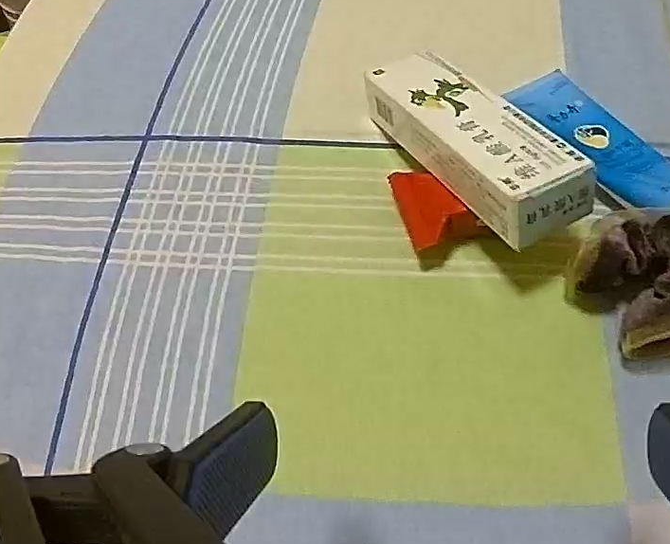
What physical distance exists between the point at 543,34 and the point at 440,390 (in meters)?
0.231

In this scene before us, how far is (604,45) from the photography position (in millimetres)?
375

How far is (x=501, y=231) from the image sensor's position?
26.3 centimetres

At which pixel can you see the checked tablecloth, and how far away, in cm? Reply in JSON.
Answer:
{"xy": [444, 358], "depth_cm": 27.6}

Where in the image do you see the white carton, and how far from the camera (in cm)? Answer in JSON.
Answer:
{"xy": [478, 145], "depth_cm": 27.2}

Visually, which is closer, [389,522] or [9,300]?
[389,522]

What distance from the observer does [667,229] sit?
0.255m

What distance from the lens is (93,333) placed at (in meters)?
0.295

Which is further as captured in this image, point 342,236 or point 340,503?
point 342,236

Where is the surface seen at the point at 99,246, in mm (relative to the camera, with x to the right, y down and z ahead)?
(-111, -11, 321)

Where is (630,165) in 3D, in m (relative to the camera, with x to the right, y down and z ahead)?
(0.137, -0.050, 0.309)

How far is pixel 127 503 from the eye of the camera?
3.44 inches

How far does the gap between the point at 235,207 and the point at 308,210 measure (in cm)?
3.5

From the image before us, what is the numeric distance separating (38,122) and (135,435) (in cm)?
20.0

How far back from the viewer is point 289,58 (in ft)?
1.259

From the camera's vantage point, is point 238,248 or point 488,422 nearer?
point 488,422

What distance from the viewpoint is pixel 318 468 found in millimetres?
255

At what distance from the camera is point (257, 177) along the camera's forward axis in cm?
33.7

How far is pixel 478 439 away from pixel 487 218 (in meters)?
0.085
